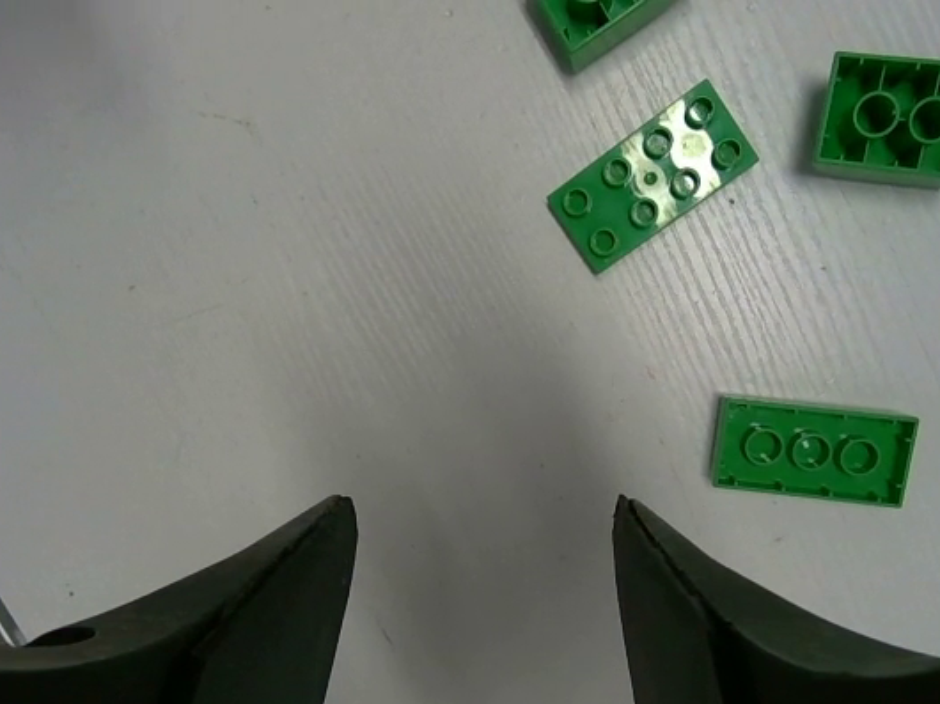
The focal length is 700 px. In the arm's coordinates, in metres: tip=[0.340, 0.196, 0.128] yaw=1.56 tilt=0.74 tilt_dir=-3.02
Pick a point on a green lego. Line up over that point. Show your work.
Green lego: at (779, 447)
Going straight down, the gripper lands at: (531, 434)
Offset right in the picture ≈ 0.087 m
Offset up in the picture ≈ -0.001 m
Picture right, in the arm's axes = (cos(yaw), sin(yaw)) = (cos(1.56), sin(1.56)) = (0.011, 1.000)
Picture up, in the arm's axes = (-sin(yaw), cos(yaw)) = (-1.000, 0.011)
Move = offset right * picture right + offset up * picture up = 0.087 * (0.011, 1.000) + (-0.001) * (-1.000, 0.011) = (0.002, 0.087) m
Goal = tip + move = (0.340, 0.196) + (0.002, 0.087) = (0.342, 0.283) m
Distance to move = sqrt(0.002^2 + 0.087^2) = 0.087 m
Lined up to begin with (within 0.02 m)? 0.087 >= 0.02, so no
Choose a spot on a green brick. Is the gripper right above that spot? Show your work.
Green brick: at (905, 119)
Going straight down, the gripper lands at: (531, 434)
Offset right in the picture ≈ 0.113 m
Offset up in the picture ≈ 0.102 m
Picture right, in the arm's axes = (cos(yaw), sin(yaw)) = (cos(1.56), sin(1.56)) = (0.011, 1.000)
Picture up, in the arm's axes = (-sin(yaw), cos(yaw)) = (-1.000, 0.011)
Move = offset right * picture right + offset up * picture up = 0.113 * (0.011, 1.000) + 0.102 * (-1.000, 0.011) = (-0.101, 0.114) m
Goal = tip + move = (0.340, 0.196) + (-0.101, 0.114) = (0.239, 0.310) m
Distance to move = sqrt((-0.101)^2 + 0.114^2) = 0.152 m
Lined up (within 0.02 m)? 0.152 >= 0.02, so no
